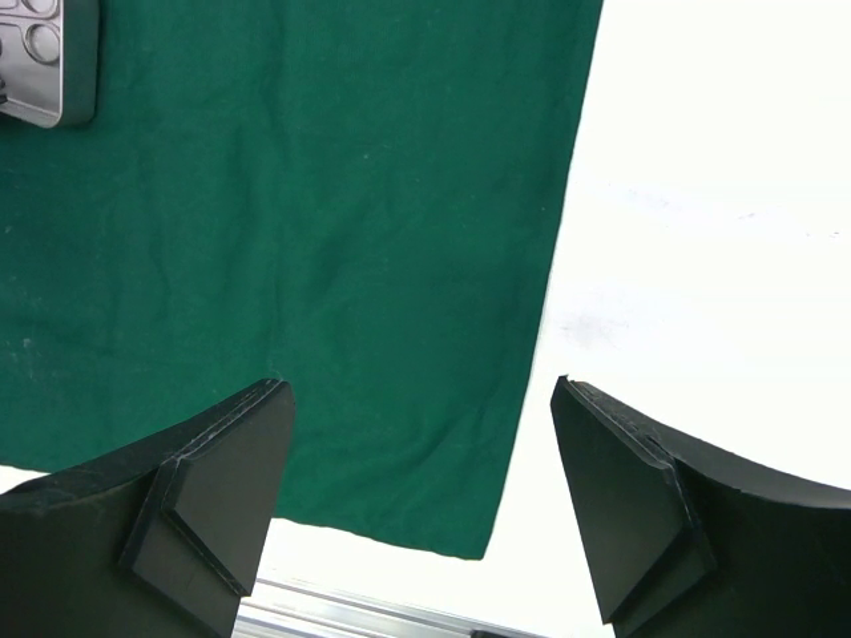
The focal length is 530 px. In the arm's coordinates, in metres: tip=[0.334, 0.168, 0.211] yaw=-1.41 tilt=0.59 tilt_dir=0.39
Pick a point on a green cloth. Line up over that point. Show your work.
Green cloth: at (309, 193)
Spot straight below the gripper: (463, 257)
Error right in the image ≈ -0.103 m
Error up in the image ≈ 0.039 m
Image right, in the arm's axes = (cos(yaw), sin(yaw)) = (cos(-1.41), sin(-1.41)) = (0.160, -0.987)
Image up, in the arm's axes = (-sin(yaw), cos(yaw)) = (0.987, 0.160)
Move = error right · image right + error up · image up = -0.103 · (0.160, -0.987) + 0.039 · (0.987, 0.160) = (0.022, 0.108) m
Goal = tip + move = (0.334, 0.168) + (0.022, 0.108) = (0.356, 0.276) m
Distance to move = √(0.022² + 0.108²) = 0.110 m
Already lined up (within 0.02 m)? 0.110 ≥ 0.02, so no
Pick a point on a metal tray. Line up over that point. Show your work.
Metal tray: at (48, 36)
Spot straight below the gripper: (463, 257)
Error right in the image ≈ -0.274 m
Error up in the image ≈ 0.137 m
Image right, in the arm's axes = (cos(yaw), sin(yaw)) = (cos(-1.41), sin(-1.41)) = (0.160, -0.987)
Image up, in the arm's axes = (-sin(yaw), cos(yaw)) = (0.987, 0.160)
Move = error right · image right + error up · image up = -0.274 · (0.160, -0.987) + 0.137 · (0.987, 0.160) = (0.091, 0.292) m
Goal = tip + move = (0.334, 0.168) + (0.091, 0.292) = (0.425, 0.460) m
Distance to move = √(0.091² + 0.292²) = 0.306 m
Already lined up (within 0.02 m)? 0.306 ≥ 0.02, so no
